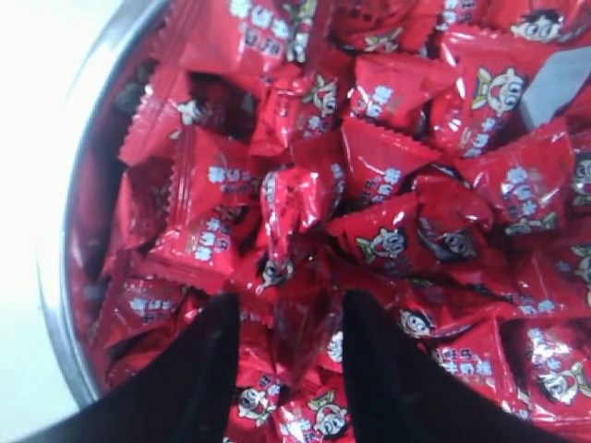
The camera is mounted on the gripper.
Question: Give me the in-plane correction for aiming the gripper at the red candy seen at (522, 177).
Answer: 2.6 inches right, 1.3 inches up

Question: The steel bowl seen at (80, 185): nearer than 1.9 inches to the end effector's fingertips?
Answer: no

Question: What's the distance to the red candy seen at (522, 177) from the camera position?
Answer: 5.2 inches

